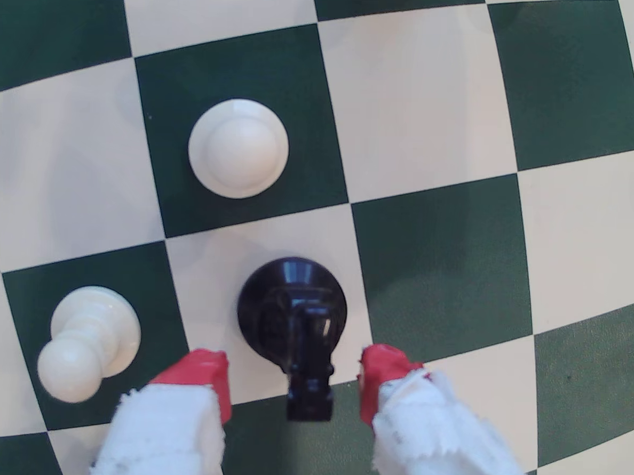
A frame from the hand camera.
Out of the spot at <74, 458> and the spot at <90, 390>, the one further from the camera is the spot at <74, 458>.
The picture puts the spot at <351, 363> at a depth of 13.6 cm.
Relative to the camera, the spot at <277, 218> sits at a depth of 13.0 cm.
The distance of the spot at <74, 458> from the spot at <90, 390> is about 4.1 cm.
